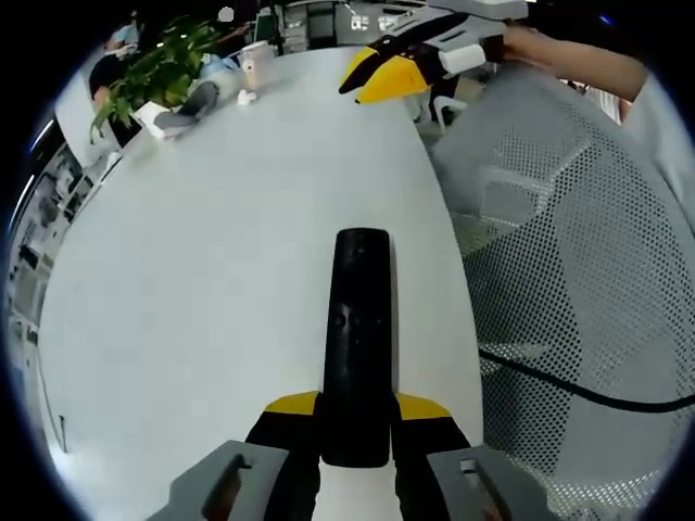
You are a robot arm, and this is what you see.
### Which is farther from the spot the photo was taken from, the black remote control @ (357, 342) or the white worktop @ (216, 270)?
white worktop

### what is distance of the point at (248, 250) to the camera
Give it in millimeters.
165

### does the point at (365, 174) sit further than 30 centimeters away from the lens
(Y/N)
N

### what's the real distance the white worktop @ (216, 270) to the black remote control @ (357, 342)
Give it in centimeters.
12.8

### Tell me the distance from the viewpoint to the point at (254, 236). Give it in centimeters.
17.0

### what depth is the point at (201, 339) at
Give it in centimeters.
13.3

